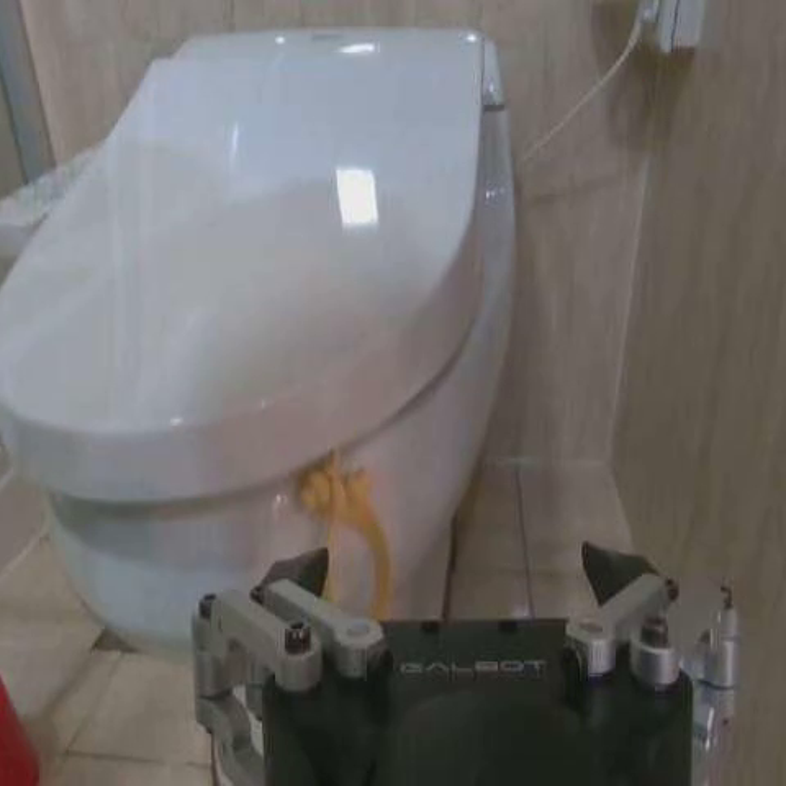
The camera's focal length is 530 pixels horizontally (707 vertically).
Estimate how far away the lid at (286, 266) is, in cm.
39.9
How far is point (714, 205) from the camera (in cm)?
66.8
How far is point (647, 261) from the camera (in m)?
0.883
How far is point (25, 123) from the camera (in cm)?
91.2
